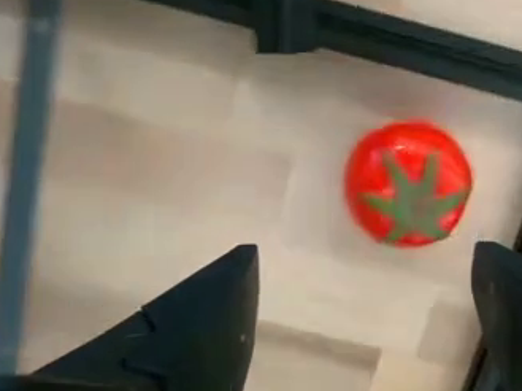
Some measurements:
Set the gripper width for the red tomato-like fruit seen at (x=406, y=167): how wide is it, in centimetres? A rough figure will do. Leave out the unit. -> 5
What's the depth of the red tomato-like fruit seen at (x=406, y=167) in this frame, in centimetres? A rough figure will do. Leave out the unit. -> 21
